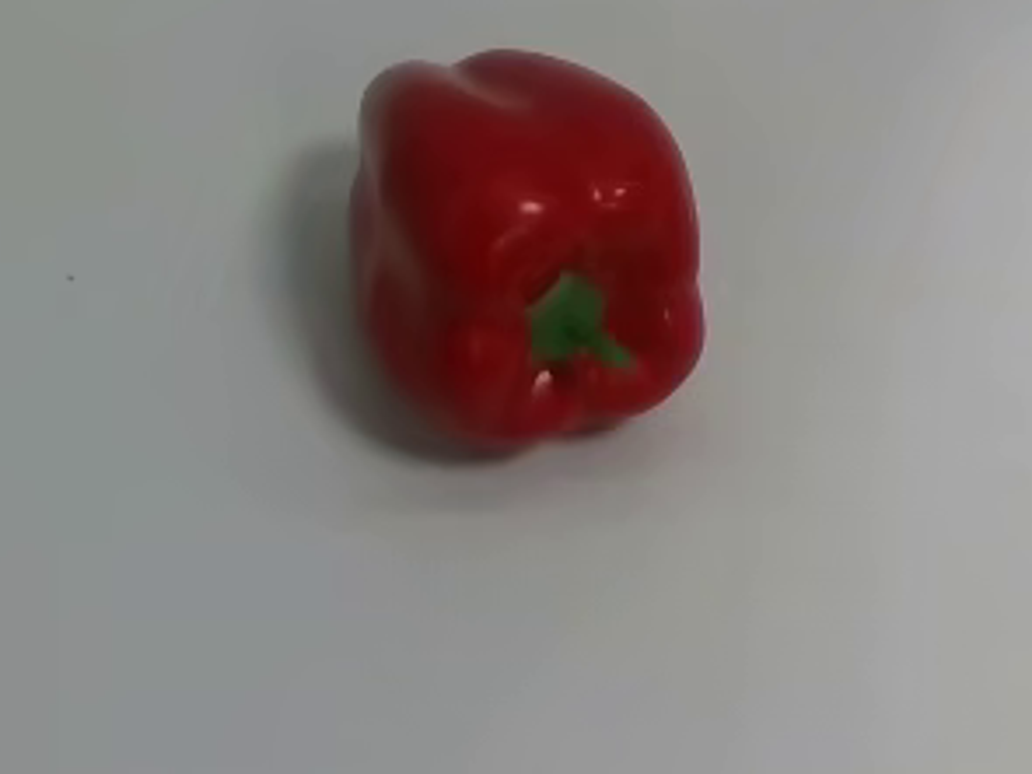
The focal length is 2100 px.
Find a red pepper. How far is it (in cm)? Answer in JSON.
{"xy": [526, 246], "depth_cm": 42.0}
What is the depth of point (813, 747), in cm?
41.2
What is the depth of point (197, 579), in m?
0.433
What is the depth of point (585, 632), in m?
0.427
